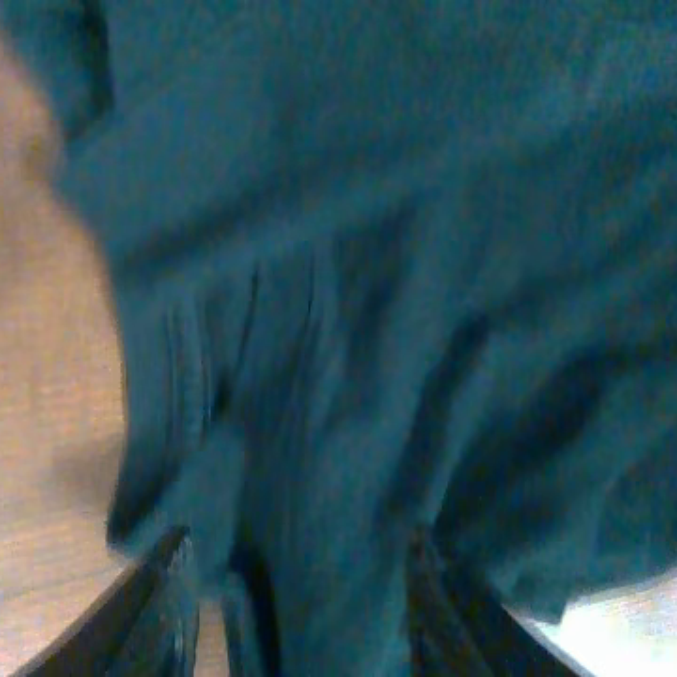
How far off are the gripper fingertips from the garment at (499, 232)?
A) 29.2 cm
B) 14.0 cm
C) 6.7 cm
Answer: B) 14.0 cm
